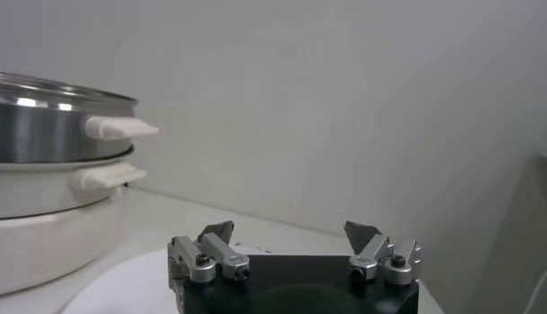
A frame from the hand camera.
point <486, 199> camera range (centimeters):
61.5
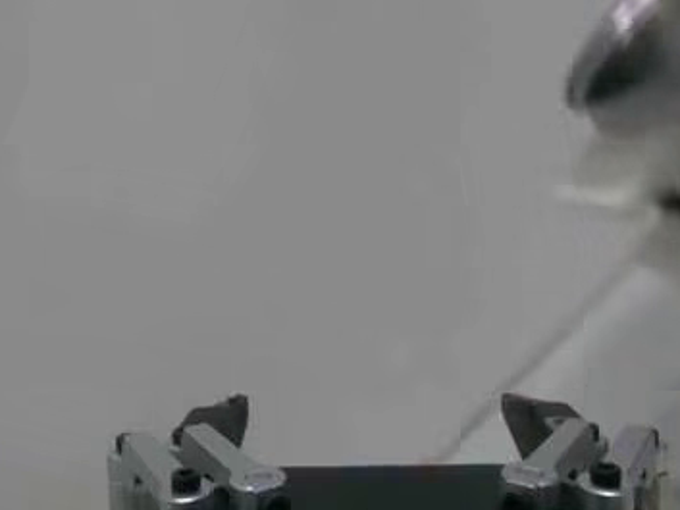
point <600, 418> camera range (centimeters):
50.2
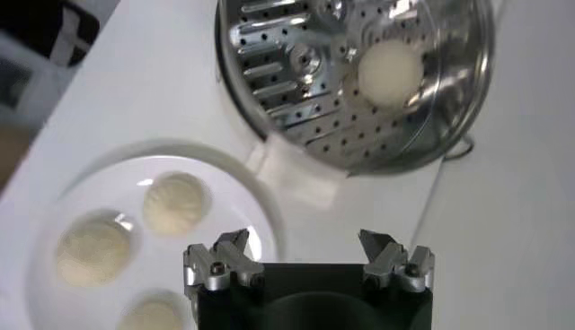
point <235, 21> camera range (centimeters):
31.3
